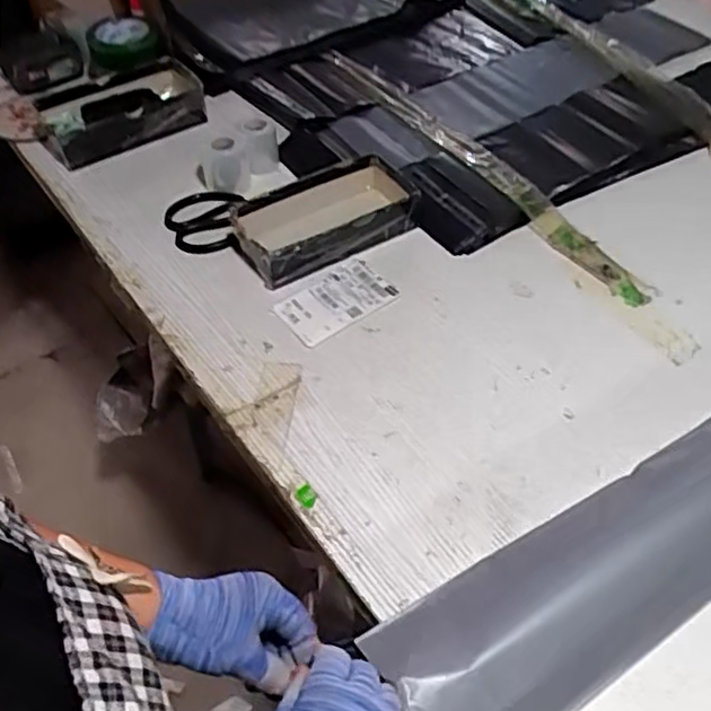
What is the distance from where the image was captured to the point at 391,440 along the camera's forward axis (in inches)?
26.49

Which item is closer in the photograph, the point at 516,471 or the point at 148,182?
the point at 516,471

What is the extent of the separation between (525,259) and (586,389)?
194 millimetres

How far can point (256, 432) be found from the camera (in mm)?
675

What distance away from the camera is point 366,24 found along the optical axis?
1142mm

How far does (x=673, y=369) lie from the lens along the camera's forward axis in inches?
28.18

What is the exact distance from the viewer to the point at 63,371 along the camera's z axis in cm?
175.3

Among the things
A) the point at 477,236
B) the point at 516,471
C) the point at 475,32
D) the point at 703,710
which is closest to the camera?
the point at 703,710

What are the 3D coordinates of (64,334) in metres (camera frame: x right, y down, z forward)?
(-0.751, -0.054, 1.781)

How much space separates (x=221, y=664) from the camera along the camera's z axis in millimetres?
467

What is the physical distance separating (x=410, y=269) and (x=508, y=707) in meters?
0.49

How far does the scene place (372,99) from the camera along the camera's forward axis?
1018 mm

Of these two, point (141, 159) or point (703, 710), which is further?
point (141, 159)

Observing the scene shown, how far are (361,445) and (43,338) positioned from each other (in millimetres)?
1382

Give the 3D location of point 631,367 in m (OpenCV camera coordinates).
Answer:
(0.288, 0.012, 0.719)

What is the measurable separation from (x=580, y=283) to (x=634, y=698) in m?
0.45

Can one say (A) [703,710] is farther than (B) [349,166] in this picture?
No

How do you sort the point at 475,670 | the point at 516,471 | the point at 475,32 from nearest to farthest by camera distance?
the point at 475,670
the point at 516,471
the point at 475,32

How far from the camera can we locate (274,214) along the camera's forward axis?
2.684 feet

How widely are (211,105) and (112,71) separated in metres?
0.14

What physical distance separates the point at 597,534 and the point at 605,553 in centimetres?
1.9

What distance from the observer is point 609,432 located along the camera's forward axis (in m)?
0.67

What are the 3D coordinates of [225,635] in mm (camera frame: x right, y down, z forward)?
(-89, 192, 471)
